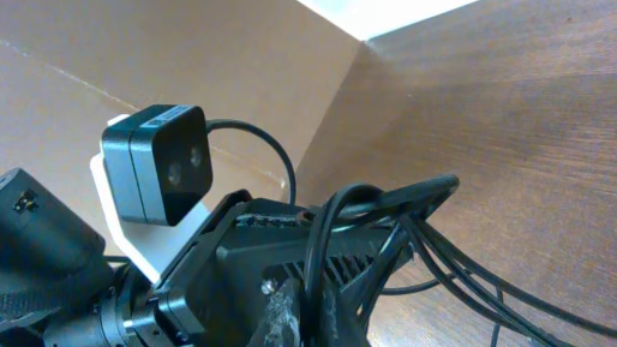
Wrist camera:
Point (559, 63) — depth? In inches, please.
Point (559, 63) lies at roughly 15.0 in from the camera.

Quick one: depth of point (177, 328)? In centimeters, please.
Seen from the camera, point (177, 328) lies at a depth of 15.5 cm.

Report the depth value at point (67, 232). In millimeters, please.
The distance between the lens and point (67, 232) is 196 mm.

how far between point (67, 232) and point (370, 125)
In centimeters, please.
The distance from point (67, 232) to point (370, 125) is 58.2 cm.

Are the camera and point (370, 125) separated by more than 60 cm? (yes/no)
Yes

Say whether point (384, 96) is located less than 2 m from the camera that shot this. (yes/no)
Yes

